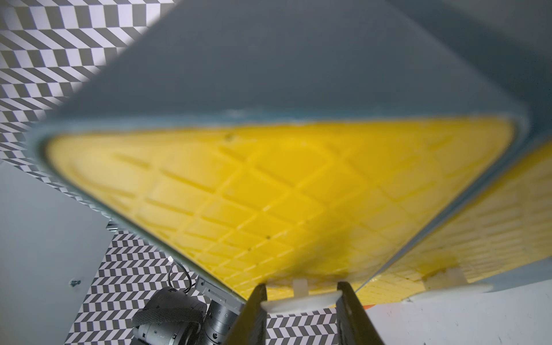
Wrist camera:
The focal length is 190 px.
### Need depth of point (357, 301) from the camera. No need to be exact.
Roughly 8 centimeters.

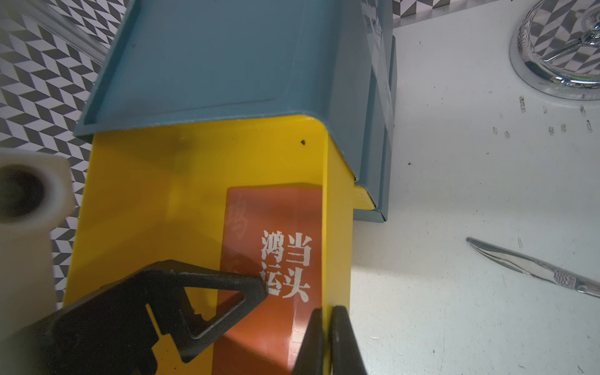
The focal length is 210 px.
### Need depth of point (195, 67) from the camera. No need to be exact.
Roughly 11 centimeters.

